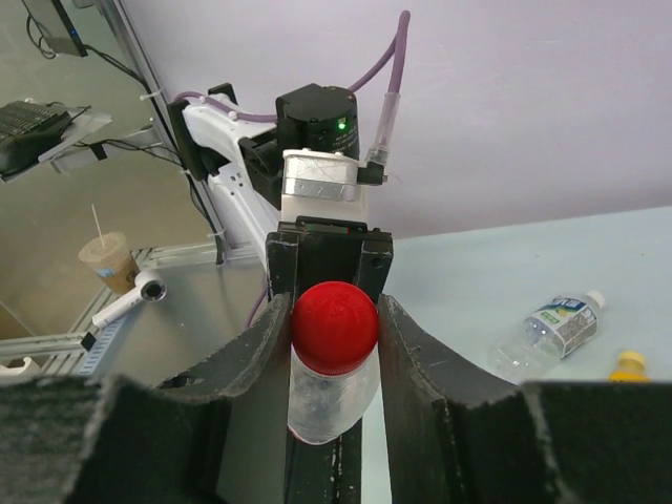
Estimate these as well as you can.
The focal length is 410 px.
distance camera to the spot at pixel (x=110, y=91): 0.756 m.
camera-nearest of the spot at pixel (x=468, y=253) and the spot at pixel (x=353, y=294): The spot at pixel (x=353, y=294).
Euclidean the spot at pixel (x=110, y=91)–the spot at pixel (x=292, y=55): 0.349 m.
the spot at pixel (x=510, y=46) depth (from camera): 0.688 m.
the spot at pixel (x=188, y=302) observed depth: 0.855 m.
